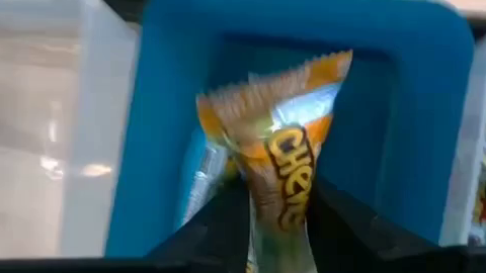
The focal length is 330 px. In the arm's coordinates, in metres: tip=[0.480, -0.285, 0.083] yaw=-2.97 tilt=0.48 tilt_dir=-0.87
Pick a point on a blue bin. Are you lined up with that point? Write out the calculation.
Blue bin: at (422, 150)
Where the gripper would land: (276, 185)
Error right in the image ≈ 0.053 m
Error up in the image ≈ 0.012 m
Image right, in the arm's axes = (cos(yaw), sin(yaw)) = (cos(-2.97), sin(-2.97)) = (-0.985, -0.171)
Image up, in the arm's axes = (-sin(yaw), cos(yaw)) = (0.171, -0.985)
Move = error right × image right + error up × image up = 0.053 × (-0.985, -0.171) + 0.012 × (0.171, -0.985) = (-0.050, -0.021) m
Goal = tip + move = (0.480, -0.285) + (-0.050, -0.021) = (0.430, -0.306) m
Distance to move = √((-0.050)² + (-0.021)²) = 0.054 m
Lined up (within 0.02 m)? 0.054 ≥ 0.02, so no
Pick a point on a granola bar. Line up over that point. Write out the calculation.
Granola bar: at (276, 154)
Where the gripper would land: (276, 185)
Error right in the image ≈ 0.004 m
Error up in the image ≈ 0.011 m
Image right, in the arm's axes = (cos(yaw), sin(yaw)) = (cos(-2.97), sin(-2.97)) = (-0.985, -0.171)
Image up, in the arm's axes = (-sin(yaw), cos(yaw)) = (0.171, -0.985)
Move = error right × image right + error up × image up = 0.004 × (-0.985, -0.171) + 0.011 × (0.171, -0.985) = (-0.002, -0.012) m
Goal = tip + move = (0.480, -0.285) + (-0.002, -0.012) = (0.478, -0.297) m
Distance to move = √((-0.002)² + (-0.012)²) = 0.012 m
Lined up before the move (within 0.02 m)? 0.012 < 0.02, so yes
